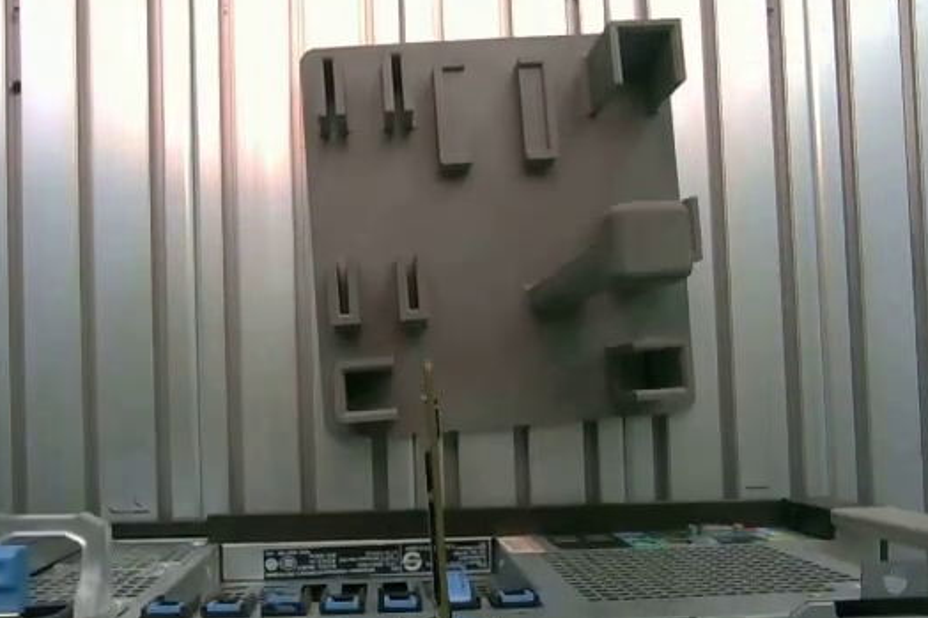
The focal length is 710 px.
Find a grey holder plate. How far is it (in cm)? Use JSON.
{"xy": [482, 170], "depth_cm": 39.0}
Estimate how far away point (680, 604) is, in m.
0.240
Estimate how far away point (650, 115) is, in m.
0.395
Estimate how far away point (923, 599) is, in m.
0.242
